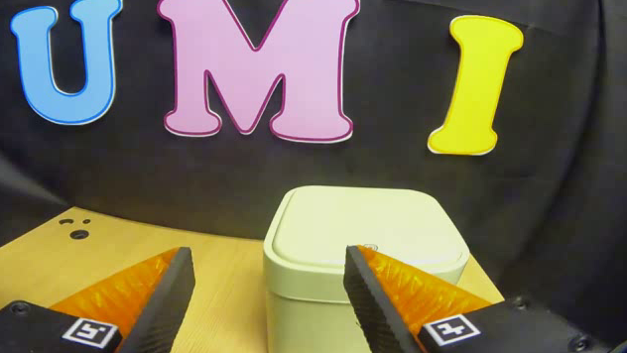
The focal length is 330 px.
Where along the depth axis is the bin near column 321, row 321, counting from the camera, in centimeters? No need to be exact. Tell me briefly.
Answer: The bin near column 321, row 321 is at a depth of 28 cm.
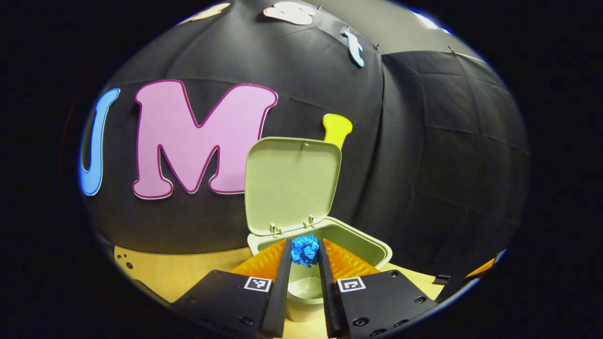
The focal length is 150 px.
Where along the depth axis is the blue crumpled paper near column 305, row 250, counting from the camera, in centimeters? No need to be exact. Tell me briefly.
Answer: The blue crumpled paper near column 305, row 250 is at a depth of 12 cm.
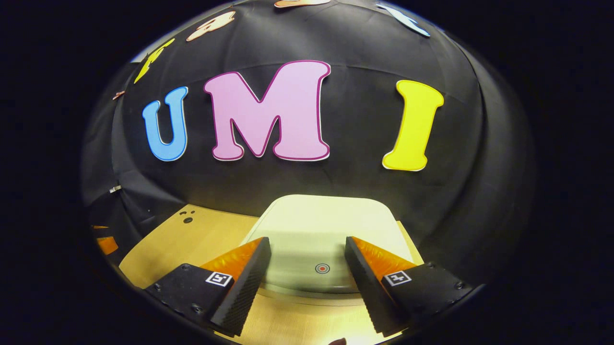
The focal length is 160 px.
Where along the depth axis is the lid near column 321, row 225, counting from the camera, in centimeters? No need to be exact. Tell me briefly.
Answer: The lid near column 321, row 225 is at a depth of 20 cm.
